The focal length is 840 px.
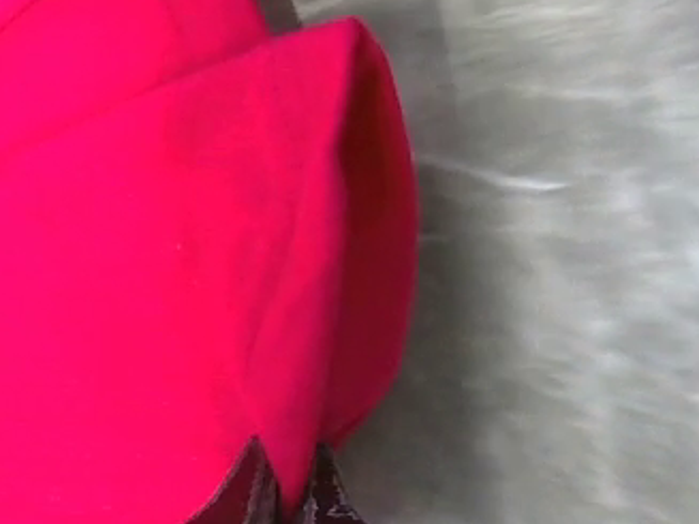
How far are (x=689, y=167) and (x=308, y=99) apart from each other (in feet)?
0.203

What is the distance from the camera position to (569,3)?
5.38 inches

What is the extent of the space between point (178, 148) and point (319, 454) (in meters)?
0.060

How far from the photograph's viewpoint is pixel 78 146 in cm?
15.5

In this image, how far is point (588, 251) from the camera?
14.1 cm

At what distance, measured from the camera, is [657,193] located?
0.137 meters

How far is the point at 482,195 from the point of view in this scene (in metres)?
0.144

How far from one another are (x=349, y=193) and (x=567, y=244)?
0.122ft

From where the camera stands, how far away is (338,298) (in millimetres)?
142

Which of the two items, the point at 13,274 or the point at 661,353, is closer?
the point at 661,353

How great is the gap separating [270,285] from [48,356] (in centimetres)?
5.0

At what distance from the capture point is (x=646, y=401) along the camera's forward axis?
0.464 ft

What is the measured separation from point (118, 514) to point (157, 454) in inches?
0.66

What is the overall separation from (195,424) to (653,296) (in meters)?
0.085

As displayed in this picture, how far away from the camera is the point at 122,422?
161 mm

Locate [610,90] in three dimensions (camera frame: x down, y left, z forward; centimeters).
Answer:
(-2.7, -4.1, 13.7)

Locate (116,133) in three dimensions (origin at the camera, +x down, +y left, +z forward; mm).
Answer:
(-23, 42, 153)

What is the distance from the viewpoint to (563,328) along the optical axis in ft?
0.470

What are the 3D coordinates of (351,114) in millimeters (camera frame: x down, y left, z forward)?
(-24, 0, 141)

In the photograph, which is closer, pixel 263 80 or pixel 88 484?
pixel 263 80
